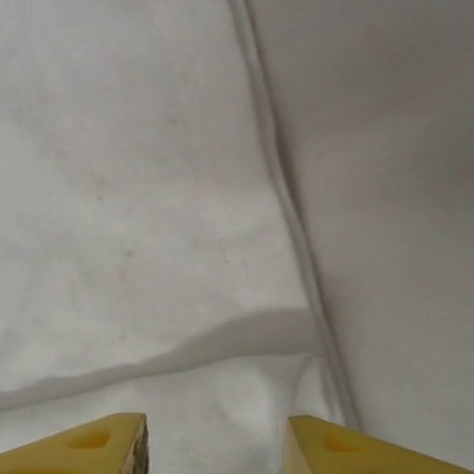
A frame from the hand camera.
Would moving the gripper 0.06 m in its pointing direction leave it still before the white cloth at <25, 211>?
Options: Yes | No
Yes
right of the claw: the white cloth at <25, 211>?
Options: No | Yes
No
